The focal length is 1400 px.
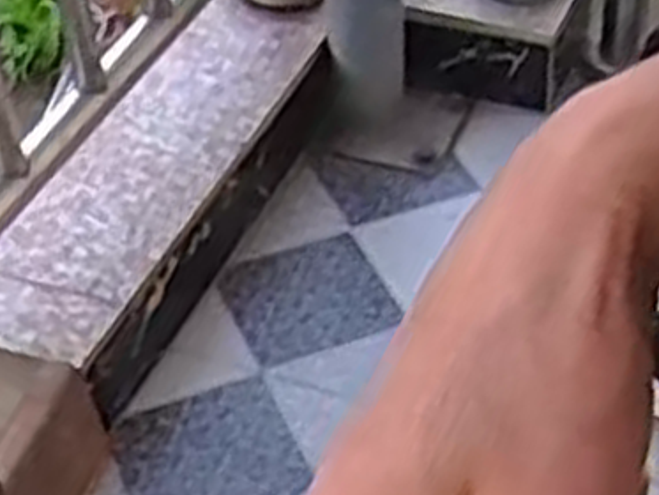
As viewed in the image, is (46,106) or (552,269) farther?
(46,106)

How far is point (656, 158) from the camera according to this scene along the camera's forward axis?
27.3cm

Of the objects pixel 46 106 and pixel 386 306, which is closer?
pixel 46 106

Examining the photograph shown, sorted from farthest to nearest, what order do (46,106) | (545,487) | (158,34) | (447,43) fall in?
(447,43) > (158,34) > (46,106) > (545,487)

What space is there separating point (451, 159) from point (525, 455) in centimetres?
113.6

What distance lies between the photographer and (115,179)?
1223 mm

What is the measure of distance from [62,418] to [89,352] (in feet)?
0.574

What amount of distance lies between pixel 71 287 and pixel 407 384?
871 mm

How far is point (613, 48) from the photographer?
1.488 meters

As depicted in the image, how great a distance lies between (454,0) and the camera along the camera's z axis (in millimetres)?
1422

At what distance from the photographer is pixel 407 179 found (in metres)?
1.365

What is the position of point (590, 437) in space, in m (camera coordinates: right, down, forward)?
(0.050, 0.036, 0.266)

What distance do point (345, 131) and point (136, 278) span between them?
330 millimetres

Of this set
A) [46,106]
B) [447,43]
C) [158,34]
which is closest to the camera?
[46,106]

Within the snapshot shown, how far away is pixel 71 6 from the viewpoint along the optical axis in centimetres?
107.8

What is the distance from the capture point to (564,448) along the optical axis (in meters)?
0.265

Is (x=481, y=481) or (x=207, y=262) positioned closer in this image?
(x=481, y=481)

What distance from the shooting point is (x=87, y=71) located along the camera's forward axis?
1.110 meters

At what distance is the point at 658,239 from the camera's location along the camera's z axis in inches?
11.11

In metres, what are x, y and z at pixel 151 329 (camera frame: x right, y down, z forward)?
(-0.148, 0.068, 1.180)

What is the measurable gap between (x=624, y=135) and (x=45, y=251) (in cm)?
92.6

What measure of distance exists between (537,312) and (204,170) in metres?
0.981

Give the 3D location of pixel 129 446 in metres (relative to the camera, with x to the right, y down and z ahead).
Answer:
(-0.157, 0.157, 1.119)
